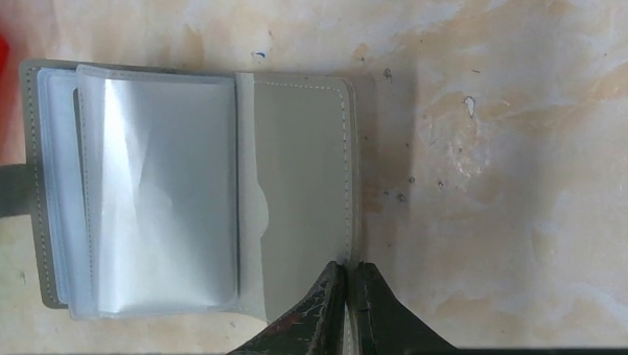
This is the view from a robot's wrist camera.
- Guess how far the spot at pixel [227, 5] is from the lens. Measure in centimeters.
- 18.5cm
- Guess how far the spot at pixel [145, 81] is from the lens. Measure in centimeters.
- 16.5cm
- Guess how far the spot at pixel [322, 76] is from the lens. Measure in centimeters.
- 16.1cm
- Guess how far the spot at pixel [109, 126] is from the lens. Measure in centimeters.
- 16.6cm
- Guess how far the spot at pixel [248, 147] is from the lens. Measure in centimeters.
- 18.2cm
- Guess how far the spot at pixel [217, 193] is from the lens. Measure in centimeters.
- 18.1cm
